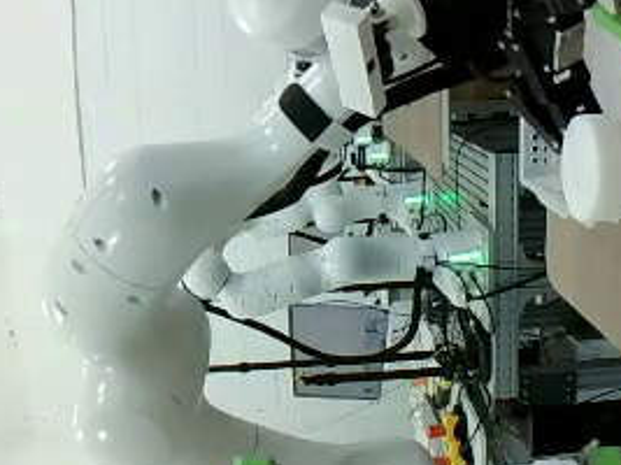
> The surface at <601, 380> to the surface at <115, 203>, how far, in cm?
173.9 cm
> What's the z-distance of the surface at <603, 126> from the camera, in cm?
37.2 cm
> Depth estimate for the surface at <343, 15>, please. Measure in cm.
46.7 cm
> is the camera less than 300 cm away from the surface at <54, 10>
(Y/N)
N
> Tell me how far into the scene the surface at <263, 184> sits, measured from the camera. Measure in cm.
63.7 cm
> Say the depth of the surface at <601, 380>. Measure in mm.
2055 mm
